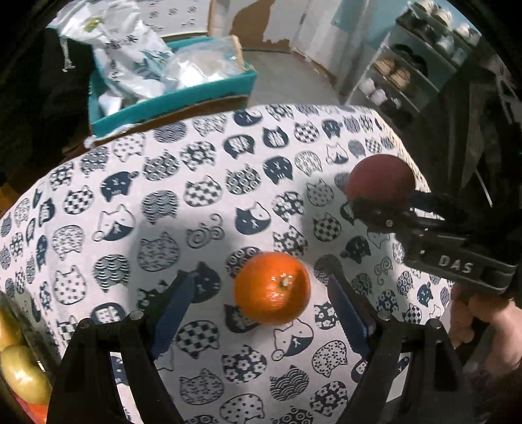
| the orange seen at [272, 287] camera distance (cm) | 14.0 |
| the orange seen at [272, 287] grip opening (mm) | 62 |
